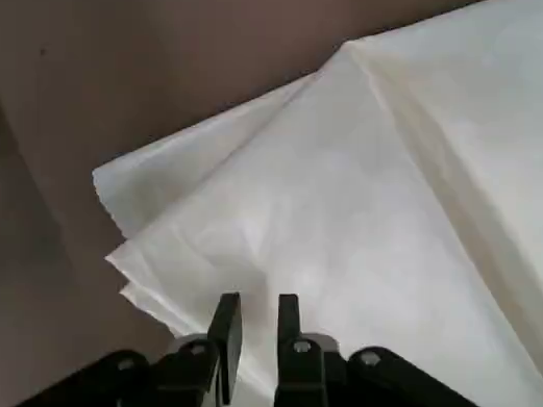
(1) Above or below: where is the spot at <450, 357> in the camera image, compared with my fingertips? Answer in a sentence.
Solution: The spot at <450, 357> appears below the fingertips in the camera image.
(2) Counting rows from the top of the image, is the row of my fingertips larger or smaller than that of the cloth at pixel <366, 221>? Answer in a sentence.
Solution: The row number is larger for the fingertips.
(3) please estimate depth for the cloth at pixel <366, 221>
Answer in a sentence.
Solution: From where the picture was taken, the cloth at pixel <366, 221> is about 25.0 cm away.
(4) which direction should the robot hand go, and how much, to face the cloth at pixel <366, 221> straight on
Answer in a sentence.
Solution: Pointing the fingers straight at the cloth at pixel <366, 221> calls for a shift of 5.9 cm to the right and 1.2 cm up.
